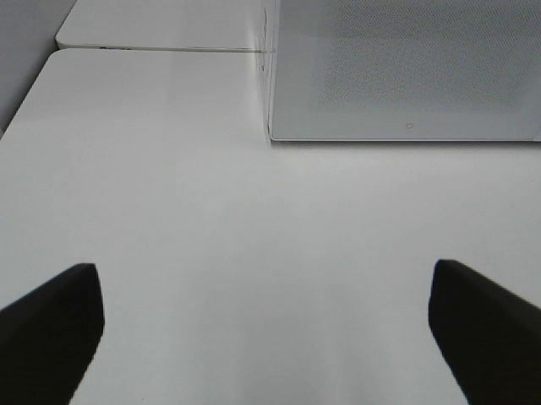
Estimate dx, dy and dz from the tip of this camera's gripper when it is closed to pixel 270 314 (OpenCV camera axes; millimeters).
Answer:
(1, 90, 270)

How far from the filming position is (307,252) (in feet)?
1.437

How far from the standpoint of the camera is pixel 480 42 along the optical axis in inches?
17.56

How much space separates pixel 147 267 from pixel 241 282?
96mm

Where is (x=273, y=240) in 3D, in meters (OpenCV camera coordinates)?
(0.005, 0.060, 0.447)

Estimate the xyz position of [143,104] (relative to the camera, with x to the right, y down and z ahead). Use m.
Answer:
(-0.180, -0.115, 0.599)

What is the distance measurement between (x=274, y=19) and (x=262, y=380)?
34.3cm

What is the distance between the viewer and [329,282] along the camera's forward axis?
1.362 ft

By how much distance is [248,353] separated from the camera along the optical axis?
0.366 m

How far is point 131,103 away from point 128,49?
150mm

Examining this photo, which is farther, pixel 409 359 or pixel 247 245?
pixel 247 245

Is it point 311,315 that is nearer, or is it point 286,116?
point 311,315

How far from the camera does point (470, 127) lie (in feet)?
1.740

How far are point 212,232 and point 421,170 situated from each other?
27.1 cm

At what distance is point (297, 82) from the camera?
0.468 m

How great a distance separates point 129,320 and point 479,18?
45.1cm

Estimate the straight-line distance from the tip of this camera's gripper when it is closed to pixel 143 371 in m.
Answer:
0.284

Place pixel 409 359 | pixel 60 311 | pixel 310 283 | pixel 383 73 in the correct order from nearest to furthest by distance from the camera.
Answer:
pixel 60 311 → pixel 409 359 → pixel 310 283 → pixel 383 73

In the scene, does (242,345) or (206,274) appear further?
(206,274)

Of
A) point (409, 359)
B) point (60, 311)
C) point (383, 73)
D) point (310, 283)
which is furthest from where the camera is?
point (383, 73)

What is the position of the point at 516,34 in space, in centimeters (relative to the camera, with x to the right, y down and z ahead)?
(25.8, -15.7, 44.0)

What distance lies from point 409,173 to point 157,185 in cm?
30.8

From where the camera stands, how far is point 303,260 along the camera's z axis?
16.99 inches

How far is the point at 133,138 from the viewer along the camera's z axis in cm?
54.9

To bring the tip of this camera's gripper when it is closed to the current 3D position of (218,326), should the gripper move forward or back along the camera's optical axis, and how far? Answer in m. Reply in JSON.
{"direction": "forward", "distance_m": 0.261}

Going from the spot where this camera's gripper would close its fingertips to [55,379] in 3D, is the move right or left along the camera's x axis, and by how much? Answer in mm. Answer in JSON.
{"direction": "left", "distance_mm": 49}

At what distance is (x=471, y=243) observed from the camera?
0.451 metres
